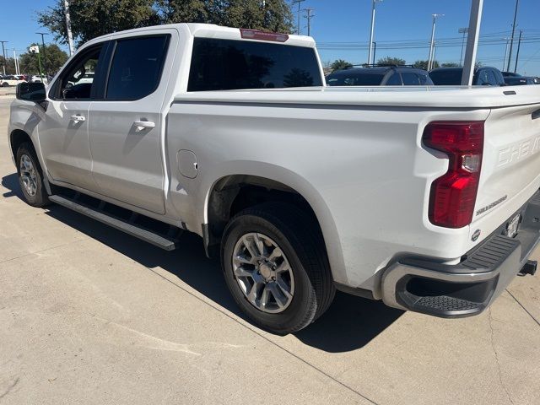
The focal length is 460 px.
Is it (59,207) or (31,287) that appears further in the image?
(59,207)

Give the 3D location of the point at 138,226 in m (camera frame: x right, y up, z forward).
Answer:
(-1.17, -0.21, 4.09)

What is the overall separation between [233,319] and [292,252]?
2.91ft

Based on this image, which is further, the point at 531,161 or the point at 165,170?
the point at 165,170

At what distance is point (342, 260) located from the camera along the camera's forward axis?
2561 millimetres

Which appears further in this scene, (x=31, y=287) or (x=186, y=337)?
(x=31, y=287)

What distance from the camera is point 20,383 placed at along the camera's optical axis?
2670 millimetres

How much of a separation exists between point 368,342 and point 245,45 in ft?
8.66

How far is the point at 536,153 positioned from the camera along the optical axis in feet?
9.66

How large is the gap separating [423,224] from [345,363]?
115 cm

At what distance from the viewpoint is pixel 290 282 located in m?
2.95

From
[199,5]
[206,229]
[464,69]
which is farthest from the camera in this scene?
[199,5]

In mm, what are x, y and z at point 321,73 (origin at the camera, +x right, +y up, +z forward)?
(562, 1394, 4984)

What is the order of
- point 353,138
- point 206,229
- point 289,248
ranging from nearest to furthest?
point 353,138 < point 289,248 < point 206,229

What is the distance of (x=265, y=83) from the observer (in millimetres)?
4215

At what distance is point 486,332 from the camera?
3.17m

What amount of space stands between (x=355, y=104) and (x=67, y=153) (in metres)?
3.48

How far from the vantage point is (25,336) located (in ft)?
10.3

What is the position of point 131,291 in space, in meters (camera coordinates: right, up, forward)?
(-1.14, -0.73, 3.77)

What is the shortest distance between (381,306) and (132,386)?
192 centimetres

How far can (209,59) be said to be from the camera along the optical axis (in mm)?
3729

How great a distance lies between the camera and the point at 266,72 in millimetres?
4227

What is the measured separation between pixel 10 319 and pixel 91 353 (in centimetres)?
85
